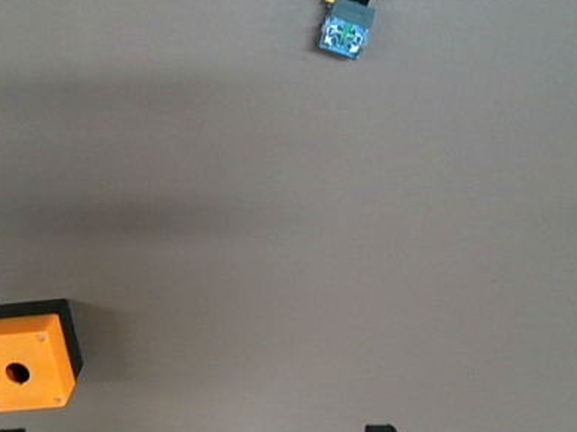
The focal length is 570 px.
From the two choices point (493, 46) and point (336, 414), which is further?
point (336, 414)

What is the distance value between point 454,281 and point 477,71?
19.0 cm

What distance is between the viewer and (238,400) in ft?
1.887

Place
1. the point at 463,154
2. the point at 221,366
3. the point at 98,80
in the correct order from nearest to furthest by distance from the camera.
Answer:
the point at 98,80 → the point at 463,154 → the point at 221,366

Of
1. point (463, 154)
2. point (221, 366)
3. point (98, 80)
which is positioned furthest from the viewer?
point (221, 366)

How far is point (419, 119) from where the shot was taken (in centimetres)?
49.6

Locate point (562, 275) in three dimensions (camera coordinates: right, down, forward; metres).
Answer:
(0.253, 0.056, 0.554)

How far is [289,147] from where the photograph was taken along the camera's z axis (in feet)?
1.623

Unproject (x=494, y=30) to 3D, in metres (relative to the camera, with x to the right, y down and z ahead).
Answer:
(0.164, -0.149, 0.477)

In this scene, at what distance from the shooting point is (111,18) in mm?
449

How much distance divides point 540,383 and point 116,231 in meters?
0.445

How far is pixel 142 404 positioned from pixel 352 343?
22.2 centimetres

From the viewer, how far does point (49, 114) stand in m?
0.470

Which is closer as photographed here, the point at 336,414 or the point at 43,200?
the point at 43,200

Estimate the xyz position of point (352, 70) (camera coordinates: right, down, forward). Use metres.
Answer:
(0.052, -0.119, 0.478)

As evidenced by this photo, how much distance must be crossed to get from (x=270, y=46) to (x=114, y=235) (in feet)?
0.705

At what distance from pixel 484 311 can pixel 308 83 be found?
27.5 cm

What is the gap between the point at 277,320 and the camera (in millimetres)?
549

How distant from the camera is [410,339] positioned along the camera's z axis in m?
0.565

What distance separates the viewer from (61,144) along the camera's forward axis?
0.478 m

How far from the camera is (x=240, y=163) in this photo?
496mm

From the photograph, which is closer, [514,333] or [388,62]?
[388,62]

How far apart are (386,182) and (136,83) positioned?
23.0cm
